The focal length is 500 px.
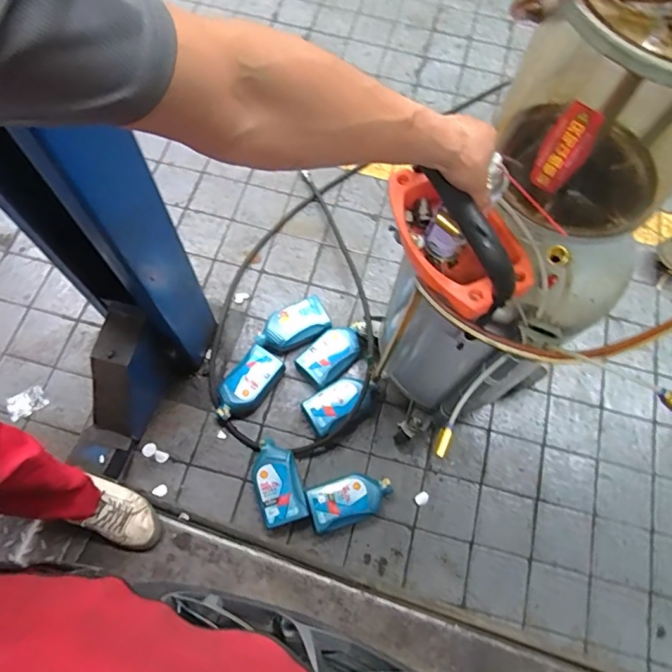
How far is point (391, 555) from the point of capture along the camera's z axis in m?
1.232

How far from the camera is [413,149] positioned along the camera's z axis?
451 millimetres

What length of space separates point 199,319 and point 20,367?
525mm

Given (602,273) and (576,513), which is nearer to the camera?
(602,273)

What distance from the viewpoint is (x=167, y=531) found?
1139 mm

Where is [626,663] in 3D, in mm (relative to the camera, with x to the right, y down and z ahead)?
(632, 713, 1081)

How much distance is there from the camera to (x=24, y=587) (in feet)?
1.916

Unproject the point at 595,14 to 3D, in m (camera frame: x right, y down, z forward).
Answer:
(0.233, -0.289, 0.446)

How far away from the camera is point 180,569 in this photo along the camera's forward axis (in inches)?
43.49

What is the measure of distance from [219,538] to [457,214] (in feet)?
3.068

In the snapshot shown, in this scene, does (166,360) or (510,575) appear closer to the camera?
(510,575)

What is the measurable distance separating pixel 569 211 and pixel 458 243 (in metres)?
0.168

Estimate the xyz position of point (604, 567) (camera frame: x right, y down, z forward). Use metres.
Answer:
(0.638, 0.551, 1.179)

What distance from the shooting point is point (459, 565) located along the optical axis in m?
1.217

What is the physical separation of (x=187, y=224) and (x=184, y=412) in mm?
605

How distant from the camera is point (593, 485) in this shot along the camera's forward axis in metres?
1.265

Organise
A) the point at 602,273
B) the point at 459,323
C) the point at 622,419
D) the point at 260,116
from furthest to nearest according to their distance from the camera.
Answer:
the point at 622,419
the point at 602,273
the point at 459,323
the point at 260,116

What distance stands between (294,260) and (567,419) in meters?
0.921

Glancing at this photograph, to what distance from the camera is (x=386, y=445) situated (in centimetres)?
135.1

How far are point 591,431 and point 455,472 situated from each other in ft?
1.251

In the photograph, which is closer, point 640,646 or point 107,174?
point 107,174

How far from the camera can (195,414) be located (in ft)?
4.519

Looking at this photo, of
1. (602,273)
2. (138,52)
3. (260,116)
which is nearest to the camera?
(138,52)
